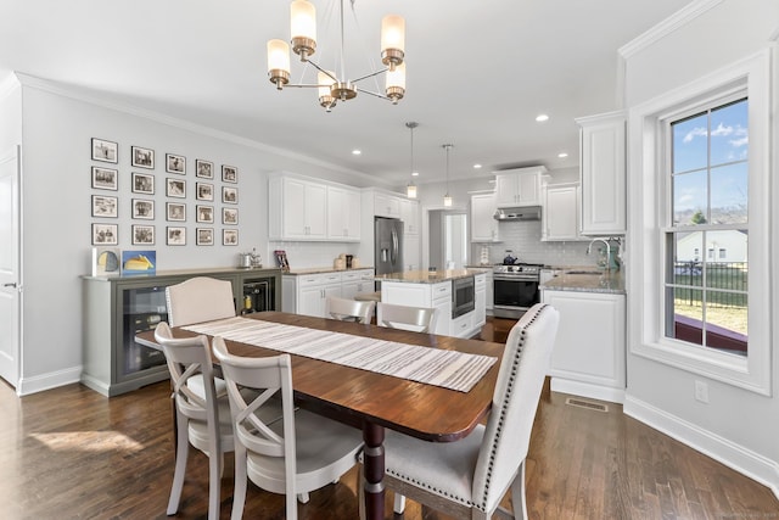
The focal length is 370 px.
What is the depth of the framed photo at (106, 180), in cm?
346.9
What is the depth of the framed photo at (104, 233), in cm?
348.3
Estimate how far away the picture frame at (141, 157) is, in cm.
373.8
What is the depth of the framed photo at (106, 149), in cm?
347.1
